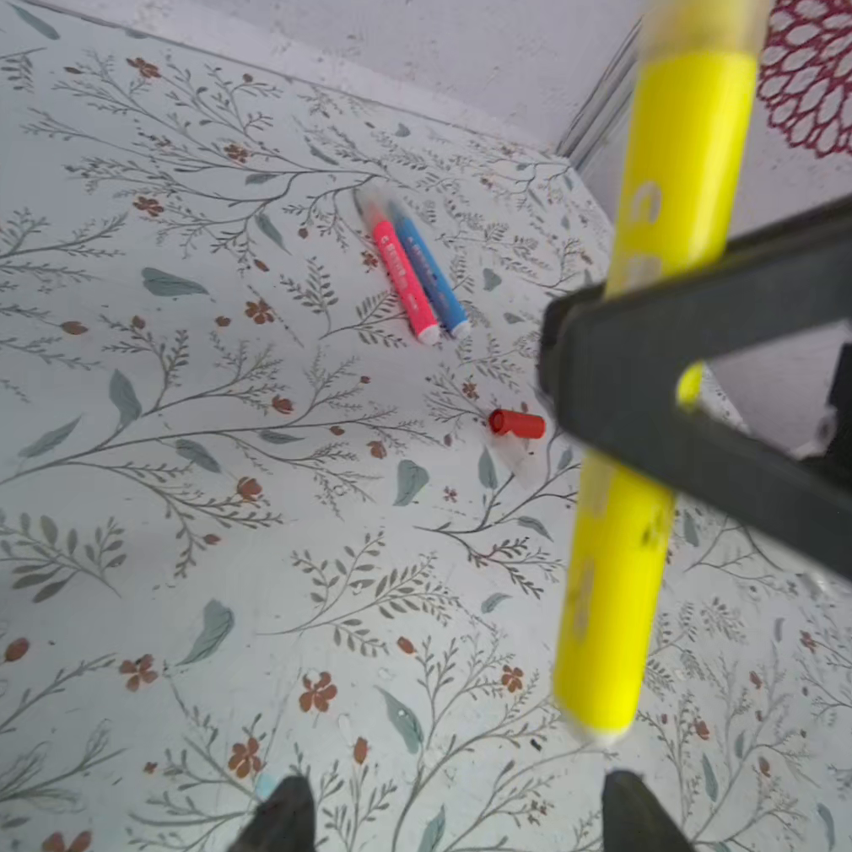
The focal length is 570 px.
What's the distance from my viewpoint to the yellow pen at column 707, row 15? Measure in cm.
6.8
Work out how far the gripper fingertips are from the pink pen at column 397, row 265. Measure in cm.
36.2
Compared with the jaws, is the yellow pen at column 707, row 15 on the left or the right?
right
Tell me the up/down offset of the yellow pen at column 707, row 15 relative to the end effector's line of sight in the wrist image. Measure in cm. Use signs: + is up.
+10.4
